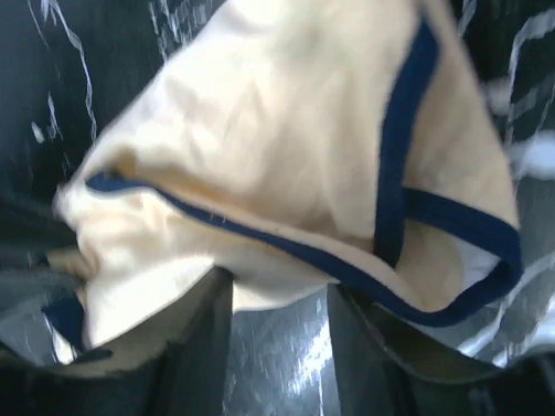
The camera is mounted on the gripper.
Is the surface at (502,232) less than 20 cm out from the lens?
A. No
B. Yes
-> B.
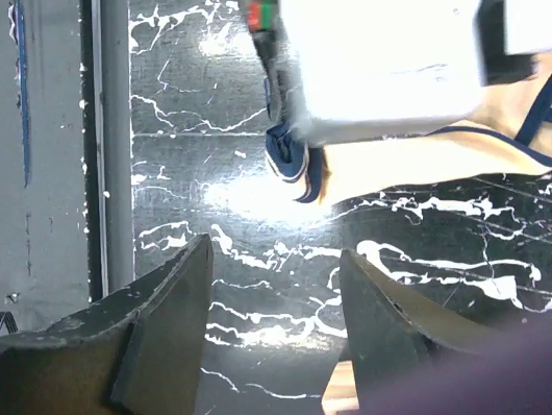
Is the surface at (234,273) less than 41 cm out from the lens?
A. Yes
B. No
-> A.
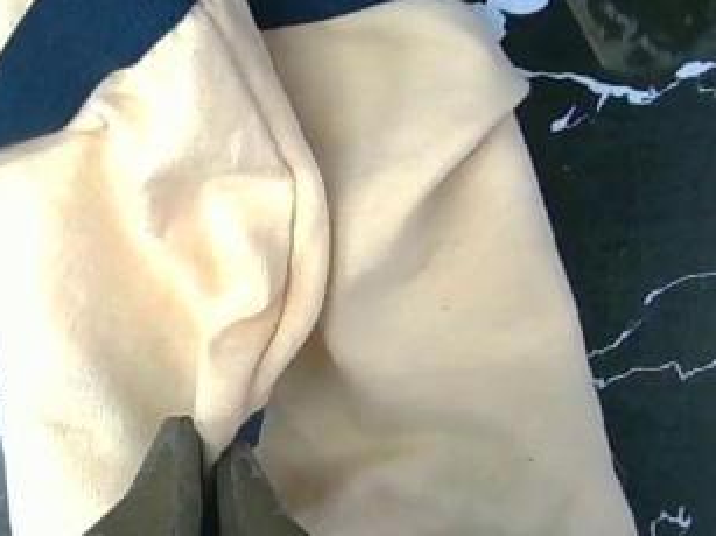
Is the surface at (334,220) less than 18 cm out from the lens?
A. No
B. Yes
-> B.
